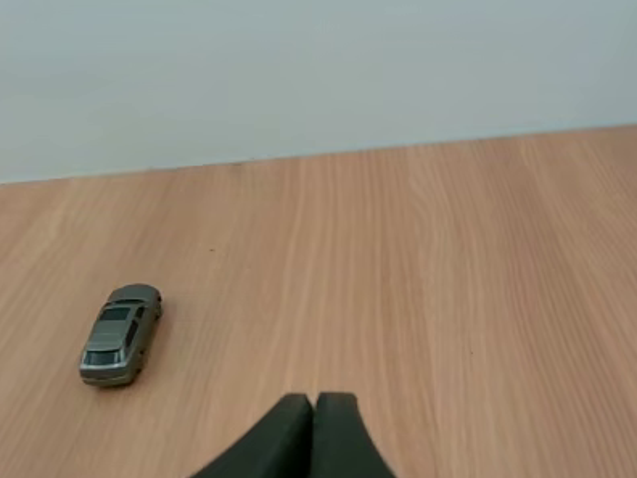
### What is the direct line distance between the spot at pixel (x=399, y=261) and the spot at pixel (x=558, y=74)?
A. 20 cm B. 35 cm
A

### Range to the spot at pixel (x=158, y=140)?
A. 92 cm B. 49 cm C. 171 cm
B

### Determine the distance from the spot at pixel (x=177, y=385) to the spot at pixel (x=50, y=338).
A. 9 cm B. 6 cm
A

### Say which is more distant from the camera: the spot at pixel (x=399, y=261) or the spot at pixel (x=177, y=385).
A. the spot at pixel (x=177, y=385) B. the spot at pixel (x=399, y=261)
B

